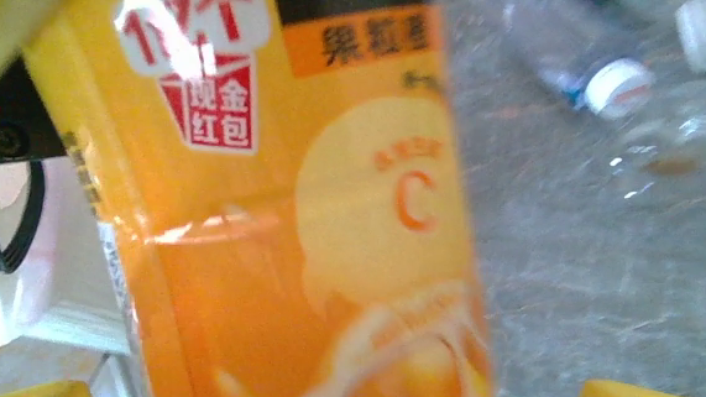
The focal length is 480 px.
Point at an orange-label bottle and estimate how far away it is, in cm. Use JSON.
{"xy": [244, 83], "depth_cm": 5.2}
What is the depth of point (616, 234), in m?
0.282
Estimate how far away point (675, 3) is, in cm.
28.1
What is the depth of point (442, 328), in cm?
6.2
